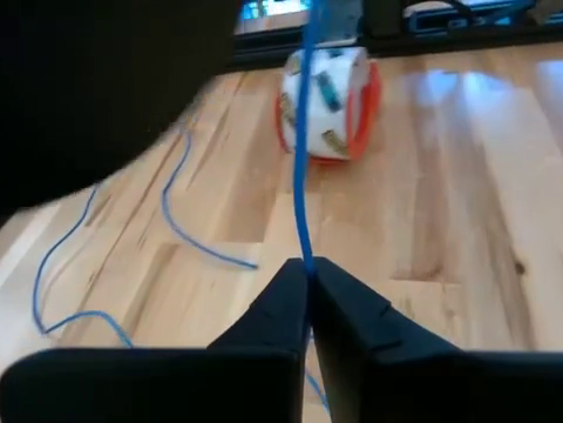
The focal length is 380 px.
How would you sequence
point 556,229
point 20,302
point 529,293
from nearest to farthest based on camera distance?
point 529,293, point 556,229, point 20,302

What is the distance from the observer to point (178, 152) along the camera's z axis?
1.288 ft

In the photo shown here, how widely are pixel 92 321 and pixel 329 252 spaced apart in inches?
6.99

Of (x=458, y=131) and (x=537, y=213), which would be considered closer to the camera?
(x=537, y=213)

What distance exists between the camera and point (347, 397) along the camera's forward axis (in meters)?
0.07

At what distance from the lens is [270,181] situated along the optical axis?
0.34 m

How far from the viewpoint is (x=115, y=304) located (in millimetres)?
272

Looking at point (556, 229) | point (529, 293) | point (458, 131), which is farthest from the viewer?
point (458, 131)

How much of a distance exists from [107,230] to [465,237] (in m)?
0.29

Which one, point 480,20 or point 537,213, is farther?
point 480,20

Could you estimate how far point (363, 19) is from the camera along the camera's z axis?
0.44 meters

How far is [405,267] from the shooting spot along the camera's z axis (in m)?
0.25

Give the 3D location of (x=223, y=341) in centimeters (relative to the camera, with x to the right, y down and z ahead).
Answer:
(-1.0, 2.1, 6.2)

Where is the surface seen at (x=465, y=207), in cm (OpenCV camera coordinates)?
(13.2, -0.3, 27.7)

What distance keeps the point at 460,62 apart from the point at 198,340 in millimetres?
380

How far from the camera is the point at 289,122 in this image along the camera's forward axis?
0.922 feet

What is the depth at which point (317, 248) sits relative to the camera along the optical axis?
0.906 feet

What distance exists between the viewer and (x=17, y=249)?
0.33 meters

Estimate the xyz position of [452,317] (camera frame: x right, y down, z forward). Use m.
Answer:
(0.100, 0.062, 0.224)

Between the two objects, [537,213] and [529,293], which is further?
[537,213]

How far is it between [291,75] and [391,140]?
11.7 cm

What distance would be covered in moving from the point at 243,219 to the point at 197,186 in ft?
0.22

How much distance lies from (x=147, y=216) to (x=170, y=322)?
11.4 cm
